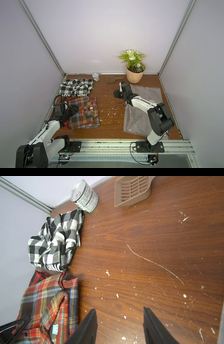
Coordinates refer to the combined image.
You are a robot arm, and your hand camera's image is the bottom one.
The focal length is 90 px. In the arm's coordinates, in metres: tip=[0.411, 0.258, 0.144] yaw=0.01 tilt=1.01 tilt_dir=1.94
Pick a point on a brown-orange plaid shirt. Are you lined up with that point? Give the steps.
Brown-orange plaid shirt: at (43, 299)
Going straight down, the gripper lands at: (143, 311)
Error right in the image ≈ -0.327 m
Error up in the image ≈ 0.029 m
Image right, in the arm's axes = (cos(yaw), sin(yaw)) = (cos(0.01), sin(0.01)) = (1.000, 0.010)
Image up, in the arm's axes = (-sin(yaw), cos(yaw)) = (-0.010, 1.000)
Move = error right × image right + error up × image up = -0.327 × (1.000, 0.010) + 0.029 × (-0.010, 1.000) = (-0.327, 0.026) m
Target = tip + move = (0.411, 0.258) + (-0.327, 0.026) = (0.084, 0.284) m
Distance to move = √((-0.327)² + 0.026²) = 0.328 m
Lined up (within 0.02 m)? 0.328 ≥ 0.02, so no
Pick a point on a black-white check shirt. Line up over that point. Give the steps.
Black-white check shirt: at (53, 241)
Going straight down, the gripper lands at: (143, 311)
Error right in the image ≈ -0.345 m
Error up in the image ≈ 0.247 m
Image right, in the arm's axes = (cos(yaw), sin(yaw)) = (cos(0.01), sin(0.01)) = (1.000, 0.010)
Image up, in the arm's axes = (-sin(yaw), cos(yaw)) = (-0.010, 1.000)
Move = error right × image right + error up × image up = -0.345 × (1.000, 0.010) + 0.247 × (-0.010, 1.000) = (-0.347, 0.244) m
Target = tip + move = (0.411, 0.258) + (-0.347, 0.244) = (0.064, 0.502) m
Distance to move = √((-0.347)² + 0.244²) = 0.424 m
Lined up before moving (within 0.02 m)? 0.424 ≥ 0.02, so no
